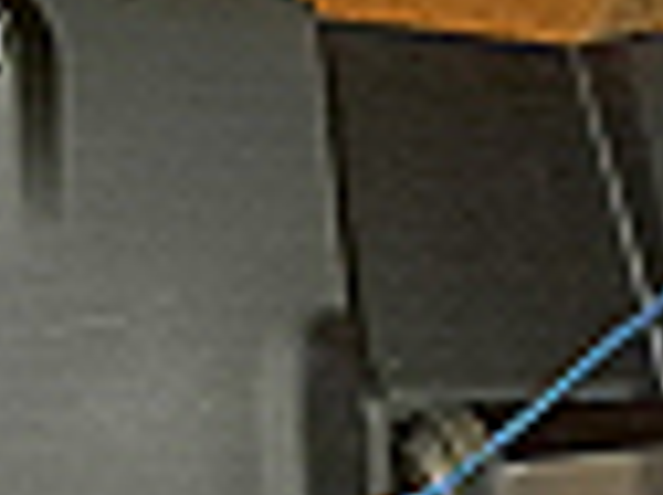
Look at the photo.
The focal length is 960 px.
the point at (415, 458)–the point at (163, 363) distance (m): 0.123
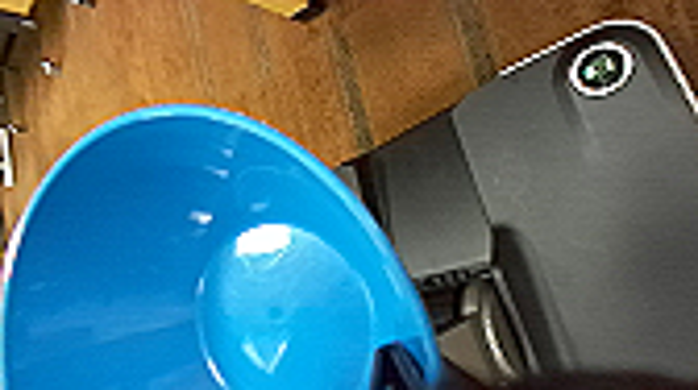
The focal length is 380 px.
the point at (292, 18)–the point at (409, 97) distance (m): 0.448
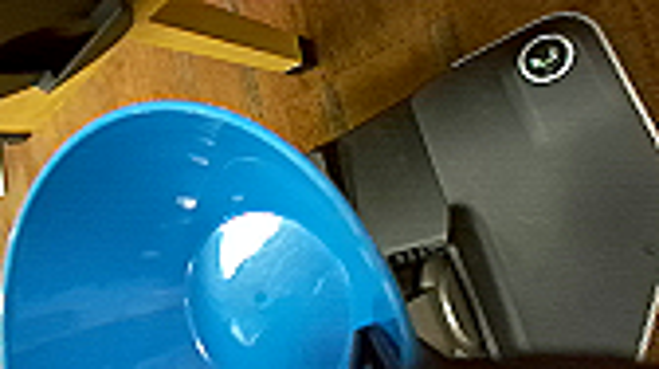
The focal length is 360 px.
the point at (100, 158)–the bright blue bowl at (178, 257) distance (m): 0.064
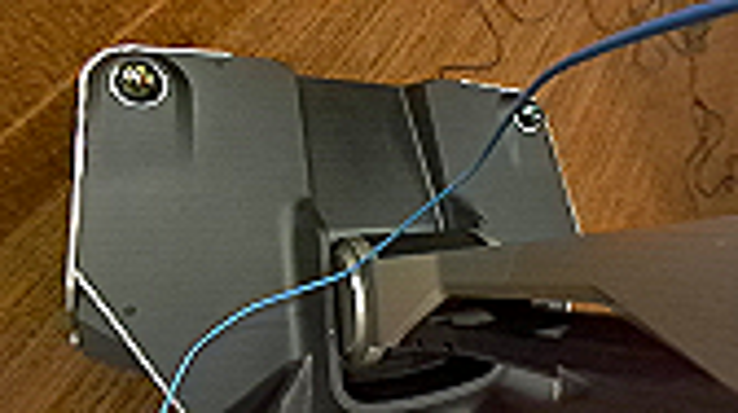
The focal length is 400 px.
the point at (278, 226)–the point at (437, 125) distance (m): 0.278
